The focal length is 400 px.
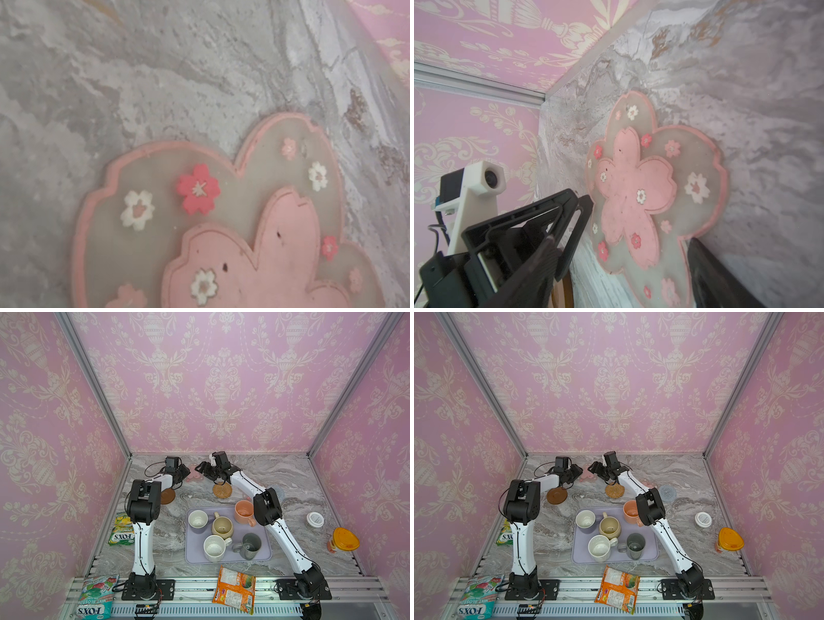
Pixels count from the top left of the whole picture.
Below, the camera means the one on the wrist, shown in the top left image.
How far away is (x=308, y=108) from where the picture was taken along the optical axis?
0.546 ft

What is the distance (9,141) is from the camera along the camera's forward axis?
90 mm

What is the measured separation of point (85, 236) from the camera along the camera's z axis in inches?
3.92

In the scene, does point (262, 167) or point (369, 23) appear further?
point (369, 23)

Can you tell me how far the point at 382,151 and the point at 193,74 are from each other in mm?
127

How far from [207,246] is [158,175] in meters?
0.03

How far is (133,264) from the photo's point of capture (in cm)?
10.7

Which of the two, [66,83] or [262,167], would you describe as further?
[262,167]

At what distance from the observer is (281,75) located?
0.16 metres

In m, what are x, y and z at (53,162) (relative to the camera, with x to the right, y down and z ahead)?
(-0.036, 0.002, 0.096)

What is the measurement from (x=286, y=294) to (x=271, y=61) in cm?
8.1

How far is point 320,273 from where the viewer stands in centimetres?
16.0

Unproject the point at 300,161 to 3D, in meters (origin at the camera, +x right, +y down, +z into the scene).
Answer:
(0.038, 0.002, 0.159)

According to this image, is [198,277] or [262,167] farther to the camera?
[262,167]

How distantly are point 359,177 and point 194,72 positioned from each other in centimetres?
10.4

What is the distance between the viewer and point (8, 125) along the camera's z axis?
0.297 ft

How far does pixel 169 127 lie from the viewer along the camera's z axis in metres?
0.12

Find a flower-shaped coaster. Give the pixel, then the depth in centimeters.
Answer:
(225, 292), 12.7 centimeters
